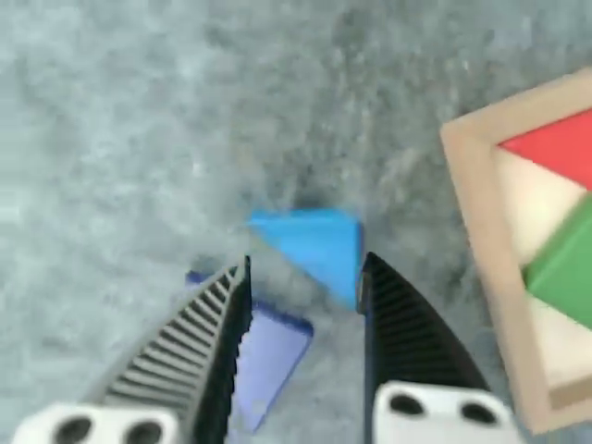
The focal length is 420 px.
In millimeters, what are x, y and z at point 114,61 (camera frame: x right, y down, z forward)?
(-44, -40, 108)

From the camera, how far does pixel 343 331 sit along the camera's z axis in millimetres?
139

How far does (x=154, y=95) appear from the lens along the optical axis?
0.364 feet

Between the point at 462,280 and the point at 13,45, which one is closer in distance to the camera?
the point at 13,45

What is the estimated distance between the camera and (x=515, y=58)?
0.11 metres

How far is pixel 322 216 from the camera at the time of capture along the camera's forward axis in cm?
11.7

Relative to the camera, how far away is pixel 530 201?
0.12 metres

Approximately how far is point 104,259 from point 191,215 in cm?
3.1

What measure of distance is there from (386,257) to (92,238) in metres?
0.09

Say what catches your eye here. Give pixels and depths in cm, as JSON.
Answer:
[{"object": "light blue triangle", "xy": [314, 242], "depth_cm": 11.9}]

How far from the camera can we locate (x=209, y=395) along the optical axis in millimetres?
80

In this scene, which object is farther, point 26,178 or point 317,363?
point 317,363

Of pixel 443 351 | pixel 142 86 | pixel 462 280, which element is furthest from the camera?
pixel 462 280

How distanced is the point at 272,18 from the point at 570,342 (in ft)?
0.46

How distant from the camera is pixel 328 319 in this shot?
0.451 ft

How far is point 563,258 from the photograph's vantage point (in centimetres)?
12.4

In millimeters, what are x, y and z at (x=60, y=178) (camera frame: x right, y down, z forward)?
(-63, -11, 118)

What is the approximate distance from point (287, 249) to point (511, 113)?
7.0cm
